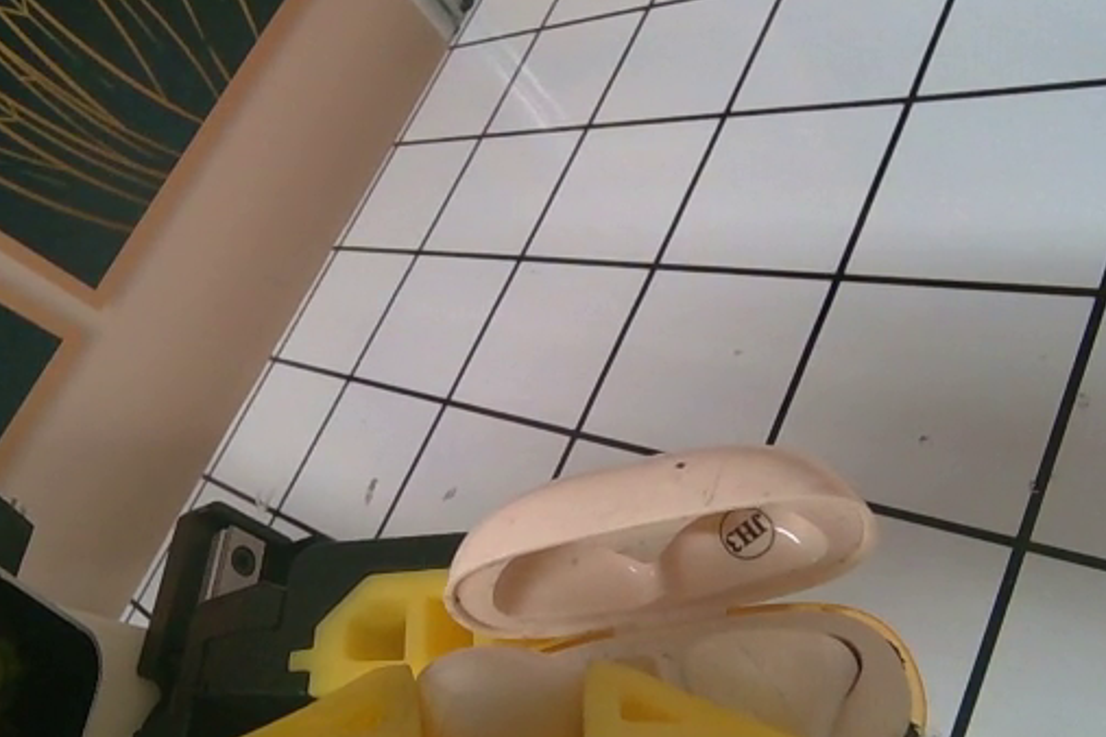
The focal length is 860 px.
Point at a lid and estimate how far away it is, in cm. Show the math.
Location: (668, 537)
Edges: (452, 567), (870, 511)
Size in pixels = sqrt((870 - 452)^2 + (567 - 511)^2) = 422 px
Physical size ≈ 5.0 cm
Distance = focal length * physical size / size in pixels = 860 * 5.0 / 422 = 10.2 cm
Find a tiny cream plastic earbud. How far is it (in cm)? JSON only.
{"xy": [505, 709], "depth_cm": 8.5}
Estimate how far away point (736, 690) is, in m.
0.099
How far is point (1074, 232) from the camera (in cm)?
32.6
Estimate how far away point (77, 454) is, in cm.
64.0
